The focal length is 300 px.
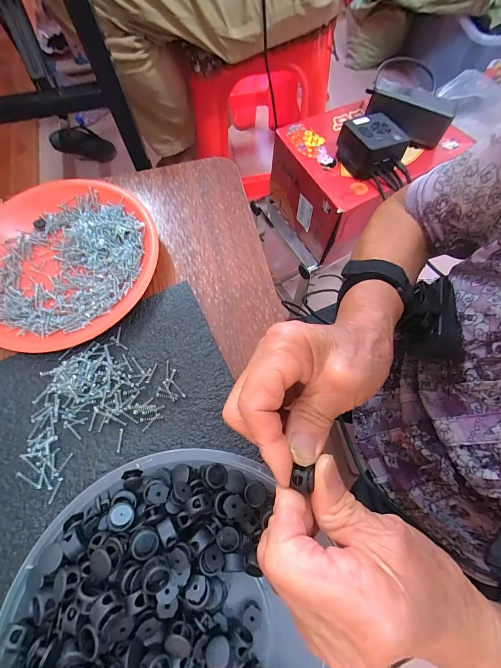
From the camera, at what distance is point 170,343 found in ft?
0.944

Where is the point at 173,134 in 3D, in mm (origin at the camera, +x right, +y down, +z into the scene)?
(-195, -506, 766)

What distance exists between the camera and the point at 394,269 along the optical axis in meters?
0.242

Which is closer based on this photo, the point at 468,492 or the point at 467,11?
the point at 468,492

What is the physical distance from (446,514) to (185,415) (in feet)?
0.874

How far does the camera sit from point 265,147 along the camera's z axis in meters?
1.091

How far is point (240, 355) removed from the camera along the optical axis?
0.300m

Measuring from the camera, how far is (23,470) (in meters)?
0.251

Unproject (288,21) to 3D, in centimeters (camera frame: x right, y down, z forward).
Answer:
(6.4, -52.8, 51.0)

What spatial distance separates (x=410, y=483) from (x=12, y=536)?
0.357 metres

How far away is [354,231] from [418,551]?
0.485 meters

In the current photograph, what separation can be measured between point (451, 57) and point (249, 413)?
52.97 inches

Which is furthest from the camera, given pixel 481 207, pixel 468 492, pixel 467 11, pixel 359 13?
pixel 359 13

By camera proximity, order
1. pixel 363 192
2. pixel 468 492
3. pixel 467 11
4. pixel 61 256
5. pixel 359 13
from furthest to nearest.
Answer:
pixel 359 13 → pixel 467 11 → pixel 363 192 → pixel 61 256 → pixel 468 492

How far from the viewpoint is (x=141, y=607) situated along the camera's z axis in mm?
181

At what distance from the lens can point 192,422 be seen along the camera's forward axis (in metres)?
0.264

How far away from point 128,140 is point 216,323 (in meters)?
0.429

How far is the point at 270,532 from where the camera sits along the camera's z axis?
142 millimetres

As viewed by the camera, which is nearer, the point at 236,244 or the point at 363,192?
the point at 236,244

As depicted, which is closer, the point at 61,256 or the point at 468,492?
the point at 468,492

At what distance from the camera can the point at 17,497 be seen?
0.808 feet

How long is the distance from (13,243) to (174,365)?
0.769ft

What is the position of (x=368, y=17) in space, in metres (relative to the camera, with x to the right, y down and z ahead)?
(0.422, -1.131, 1.078)
